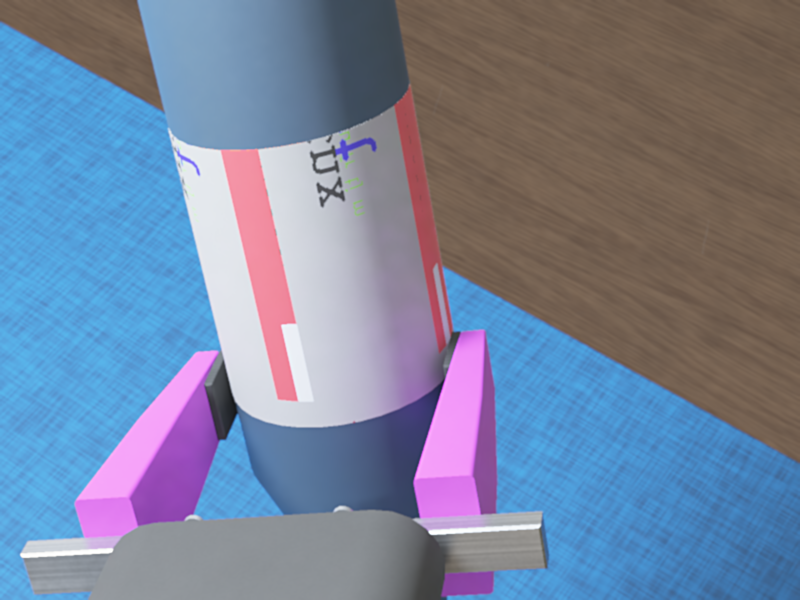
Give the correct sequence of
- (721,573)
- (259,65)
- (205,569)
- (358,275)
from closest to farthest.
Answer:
1. (205,569)
2. (259,65)
3. (358,275)
4. (721,573)

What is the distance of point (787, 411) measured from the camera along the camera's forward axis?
1639mm

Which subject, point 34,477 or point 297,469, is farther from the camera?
point 34,477

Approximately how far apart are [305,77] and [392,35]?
1.09 inches

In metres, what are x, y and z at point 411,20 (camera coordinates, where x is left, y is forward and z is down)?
(-0.013, 1.938, -0.305)

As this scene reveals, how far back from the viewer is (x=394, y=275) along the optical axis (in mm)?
431

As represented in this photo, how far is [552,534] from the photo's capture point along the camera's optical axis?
2.158 ft

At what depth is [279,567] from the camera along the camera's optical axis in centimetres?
36.6

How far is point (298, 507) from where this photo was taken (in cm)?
45.9

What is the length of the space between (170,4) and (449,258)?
4.418 ft

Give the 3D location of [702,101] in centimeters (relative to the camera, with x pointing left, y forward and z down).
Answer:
(-31.8, 187.0, -20.9)

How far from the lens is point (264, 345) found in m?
0.436

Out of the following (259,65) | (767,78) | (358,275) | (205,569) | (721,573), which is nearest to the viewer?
(205,569)

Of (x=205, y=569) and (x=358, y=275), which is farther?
(x=358, y=275)

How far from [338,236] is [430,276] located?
0.109ft

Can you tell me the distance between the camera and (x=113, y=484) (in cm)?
40.5

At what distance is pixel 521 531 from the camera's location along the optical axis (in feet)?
1.244

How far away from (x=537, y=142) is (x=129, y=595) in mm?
1498

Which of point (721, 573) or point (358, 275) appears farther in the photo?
point (721, 573)

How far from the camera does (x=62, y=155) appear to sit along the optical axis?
2.515 ft

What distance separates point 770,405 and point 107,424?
1.062m

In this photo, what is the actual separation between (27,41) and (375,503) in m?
0.425

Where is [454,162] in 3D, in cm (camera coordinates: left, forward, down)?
(-5.6, 181.7, -14.1)
